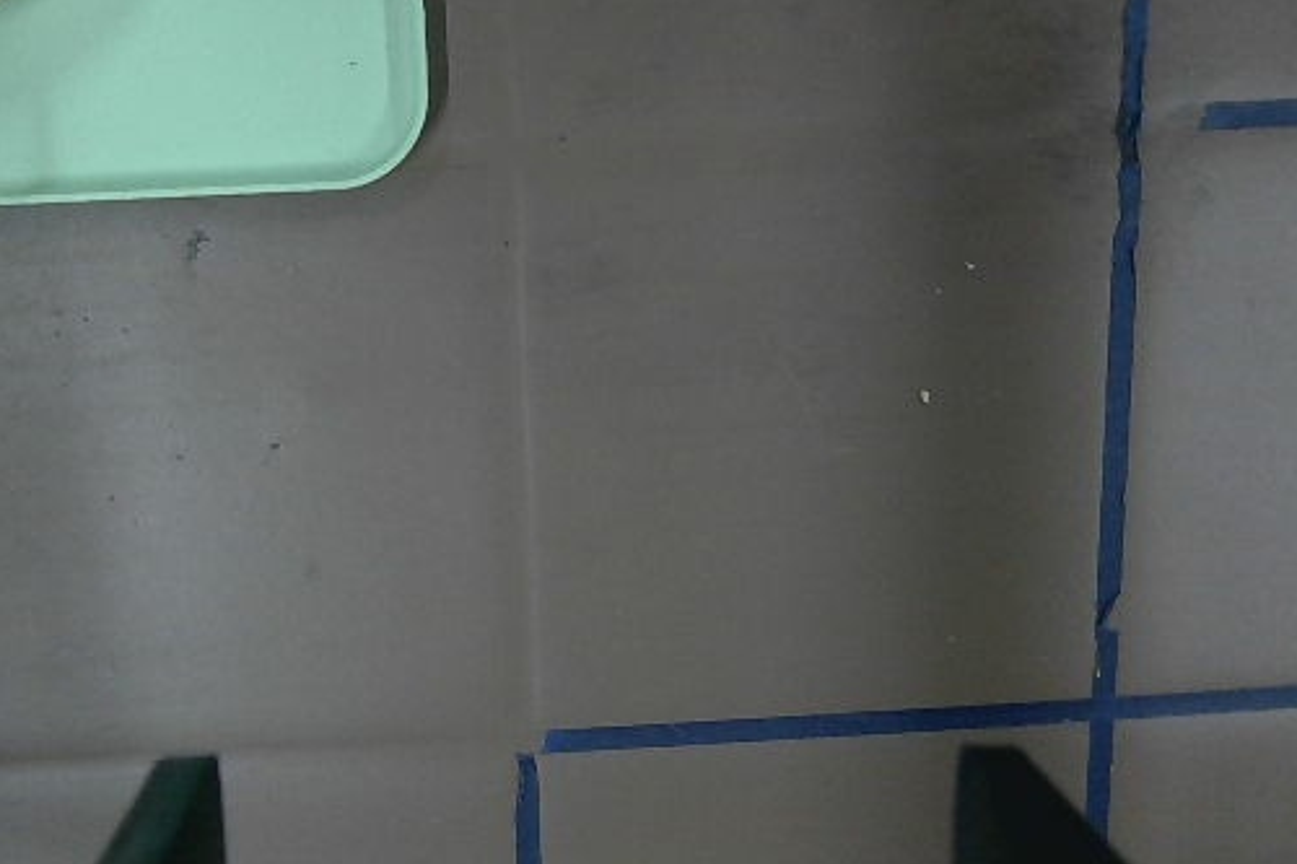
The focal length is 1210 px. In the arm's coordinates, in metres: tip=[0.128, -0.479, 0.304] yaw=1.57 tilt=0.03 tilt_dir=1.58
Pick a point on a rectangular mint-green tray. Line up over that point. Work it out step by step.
Rectangular mint-green tray: at (214, 35)
Spot straight below the gripper: (506, 417)
Offset right in the image ≈ -0.103 m
Offset up in the image ≈ 0.145 m
Image right, in the arm's axes = (cos(yaw), sin(yaw)) = (cos(1.57), sin(1.57)) = (0.001, 1.000)
Image up, in the arm's axes = (-sin(yaw), cos(yaw)) = (-1.000, 0.001)
Move = offset right × image right + offset up × image up = -0.103 × (0.001, 1.000) + 0.145 × (-1.000, 0.001) = (-0.145, -0.103) m
Goal = tip + move = (0.128, -0.479) + (-0.145, -0.103) = (-0.017, -0.582) m
Length of the move = √((-0.145)² + (-0.103)²) = 0.178 m
Lined up to begin with (within 0.02 m)? 0.178 ≥ 0.02, so no
